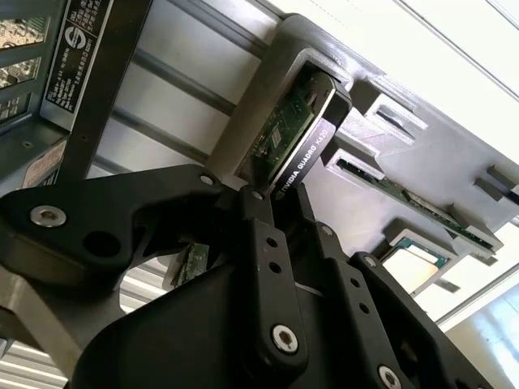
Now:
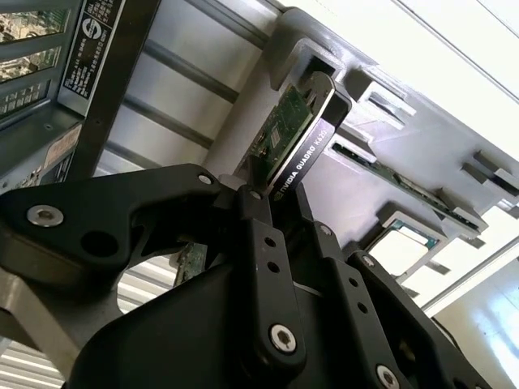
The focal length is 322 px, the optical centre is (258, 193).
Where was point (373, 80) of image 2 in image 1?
[381, 92]
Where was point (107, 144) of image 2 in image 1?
[95, 160]
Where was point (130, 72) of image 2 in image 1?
[118, 84]
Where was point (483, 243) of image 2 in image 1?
[496, 260]
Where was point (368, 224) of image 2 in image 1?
[374, 241]
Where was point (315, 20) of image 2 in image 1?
[317, 27]
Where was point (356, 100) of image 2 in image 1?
[362, 113]
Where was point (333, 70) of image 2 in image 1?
[338, 81]
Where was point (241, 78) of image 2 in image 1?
[238, 89]
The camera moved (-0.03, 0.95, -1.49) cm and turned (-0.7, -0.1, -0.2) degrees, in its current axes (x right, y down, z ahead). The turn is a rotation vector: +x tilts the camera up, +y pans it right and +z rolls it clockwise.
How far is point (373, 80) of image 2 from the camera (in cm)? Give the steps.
In image 1: (381, 92)
Lens distortion: small
Without the rotation = (381, 92) rotated by (0.7, 0.1, 0.2) degrees = (382, 88)
Parallax in x = 382 - 373 = 9 px, too small to triangulate
Depth by eye: about 18.2 cm
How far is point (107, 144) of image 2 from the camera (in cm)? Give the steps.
In image 1: (95, 160)
Lens distortion: small
Without the rotation = (95, 160) rotated by (0.7, 0.1, 0.2) degrees = (96, 155)
Parallax in x = 96 - 107 = -11 px
Pixels from centre = 96 - 258 = -162 px
Depth = (focal length * move right - pixels from centre * move ahead) / parallax = (322 * (-0.03) - (-162) * (-1.49)) / (-11) = (-9.66 - 241.38) / (-11) = -251.04 / (-11) = 22.8 cm
